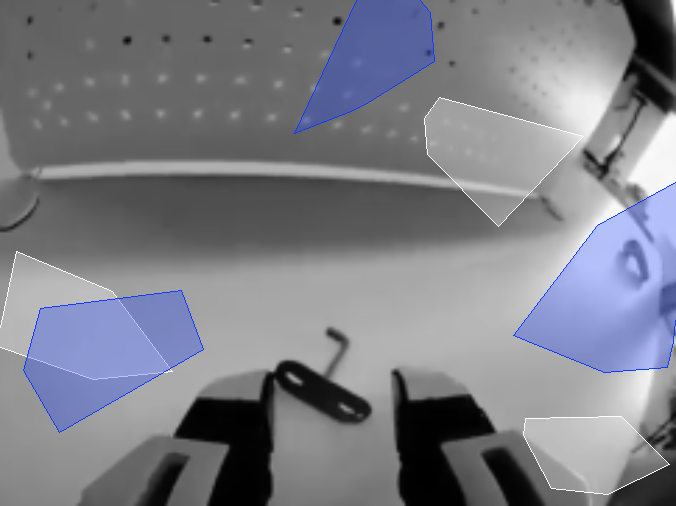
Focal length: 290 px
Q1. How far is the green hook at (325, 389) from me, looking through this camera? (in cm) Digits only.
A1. 12.1

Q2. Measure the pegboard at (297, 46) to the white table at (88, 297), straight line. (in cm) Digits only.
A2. 19.3

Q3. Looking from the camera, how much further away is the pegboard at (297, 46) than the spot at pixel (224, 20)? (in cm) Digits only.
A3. 3.0

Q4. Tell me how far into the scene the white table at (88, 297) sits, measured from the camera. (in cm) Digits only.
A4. 11.3

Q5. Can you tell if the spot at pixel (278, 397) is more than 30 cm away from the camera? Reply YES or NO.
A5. NO

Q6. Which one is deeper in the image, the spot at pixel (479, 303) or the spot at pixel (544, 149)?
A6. spot at pixel (544, 149)

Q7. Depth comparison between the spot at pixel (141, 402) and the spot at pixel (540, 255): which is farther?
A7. spot at pixel (540, 255)

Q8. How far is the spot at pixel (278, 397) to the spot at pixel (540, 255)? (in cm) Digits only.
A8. 31.7

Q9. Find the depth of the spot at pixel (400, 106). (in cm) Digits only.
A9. 21.4

